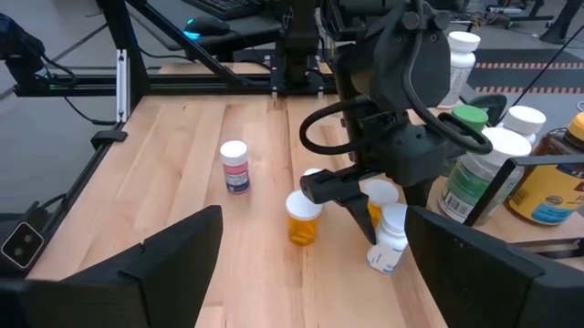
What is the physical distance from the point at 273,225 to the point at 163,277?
362 mm

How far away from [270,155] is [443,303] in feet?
1.523

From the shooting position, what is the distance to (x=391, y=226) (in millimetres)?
326

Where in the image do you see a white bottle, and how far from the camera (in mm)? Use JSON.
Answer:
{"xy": [389, 239], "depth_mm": 335}

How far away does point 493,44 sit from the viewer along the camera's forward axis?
3.338 meters

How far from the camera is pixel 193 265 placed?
3.24 inches

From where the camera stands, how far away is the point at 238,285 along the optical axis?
0.357m

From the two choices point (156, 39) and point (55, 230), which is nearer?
point (55, 230)

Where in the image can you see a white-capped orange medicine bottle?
(378, 209)

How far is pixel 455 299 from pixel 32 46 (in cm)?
85.2

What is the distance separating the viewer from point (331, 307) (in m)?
0.340

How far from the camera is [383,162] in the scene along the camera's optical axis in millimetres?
280

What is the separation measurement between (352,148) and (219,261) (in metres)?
0.223

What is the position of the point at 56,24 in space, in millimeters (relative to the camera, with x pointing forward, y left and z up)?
(3343, 2651, 1615)

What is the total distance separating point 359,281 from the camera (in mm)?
363

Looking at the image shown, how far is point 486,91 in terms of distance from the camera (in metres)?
2.524

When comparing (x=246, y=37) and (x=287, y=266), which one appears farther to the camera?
(x=246, y=37)

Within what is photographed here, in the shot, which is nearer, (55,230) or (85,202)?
(55,230)

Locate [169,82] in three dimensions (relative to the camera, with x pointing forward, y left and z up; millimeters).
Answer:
(709, 289, 201)
